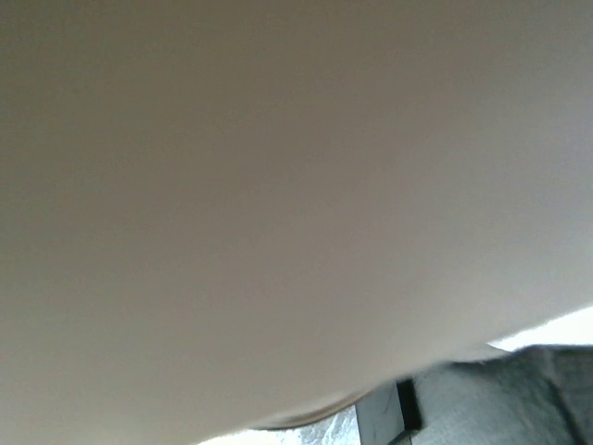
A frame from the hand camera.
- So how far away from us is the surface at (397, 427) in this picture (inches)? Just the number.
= 1.8
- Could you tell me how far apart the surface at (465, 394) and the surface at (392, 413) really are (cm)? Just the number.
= 2.0
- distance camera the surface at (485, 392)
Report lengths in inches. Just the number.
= 1.2
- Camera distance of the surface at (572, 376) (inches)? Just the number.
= 1.2
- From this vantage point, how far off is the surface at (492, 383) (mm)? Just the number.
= 32
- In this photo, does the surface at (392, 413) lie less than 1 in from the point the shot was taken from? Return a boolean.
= False
